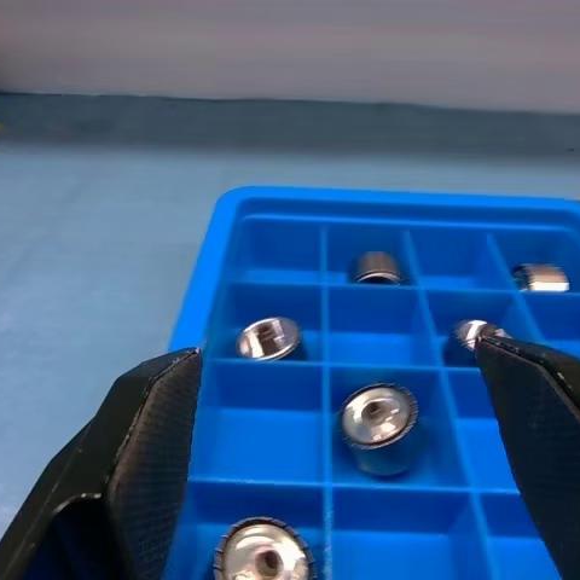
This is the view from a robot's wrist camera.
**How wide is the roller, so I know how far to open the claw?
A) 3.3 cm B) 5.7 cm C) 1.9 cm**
A) 3.3 cm

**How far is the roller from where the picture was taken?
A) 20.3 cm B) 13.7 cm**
A) 20.3 cm

